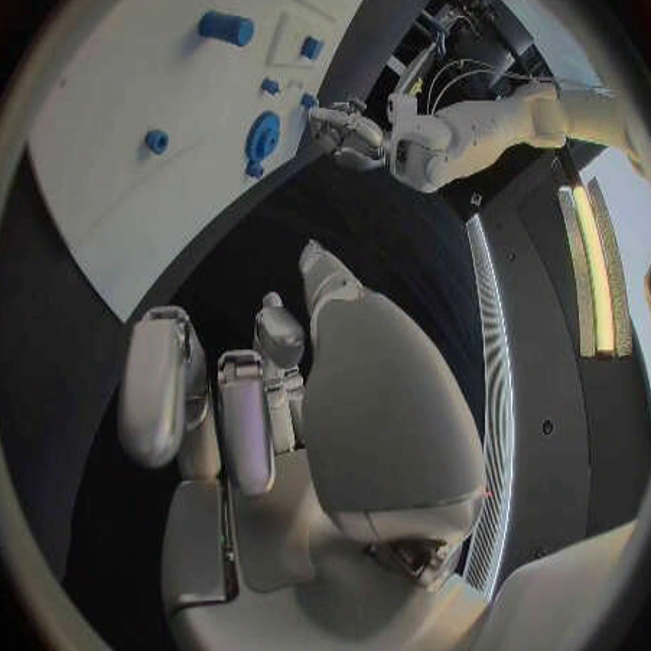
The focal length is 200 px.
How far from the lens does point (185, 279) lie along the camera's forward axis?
255 mm

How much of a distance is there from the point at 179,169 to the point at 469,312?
1.82 metres

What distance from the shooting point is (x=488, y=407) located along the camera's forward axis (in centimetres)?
107.3

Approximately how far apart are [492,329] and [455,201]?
1.73 meters

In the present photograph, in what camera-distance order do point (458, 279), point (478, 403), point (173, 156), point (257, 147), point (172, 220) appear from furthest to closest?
point (458, 279)
point (478, 403)
point (257, 147)
point (172, 220)
point (173, 156)

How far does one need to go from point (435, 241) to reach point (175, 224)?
1.69m

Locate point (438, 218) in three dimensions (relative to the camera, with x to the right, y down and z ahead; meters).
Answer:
(1.102, -0.849, 1.631)

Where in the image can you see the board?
(116, 104)

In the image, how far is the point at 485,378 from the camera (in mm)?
1188

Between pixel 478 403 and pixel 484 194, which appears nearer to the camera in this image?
pixel 478 403

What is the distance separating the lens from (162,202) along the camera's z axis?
0.13 m

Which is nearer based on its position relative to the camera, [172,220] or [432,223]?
[172,220]

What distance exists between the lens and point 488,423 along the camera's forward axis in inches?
40.12

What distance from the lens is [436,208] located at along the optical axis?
1.72m

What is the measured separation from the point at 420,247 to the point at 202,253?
1.32 m

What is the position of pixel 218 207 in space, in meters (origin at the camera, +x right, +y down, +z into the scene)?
(-0.149, -0.134, 0.232)

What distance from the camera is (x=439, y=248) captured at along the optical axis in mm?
1400

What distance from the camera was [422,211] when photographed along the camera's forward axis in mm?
1462
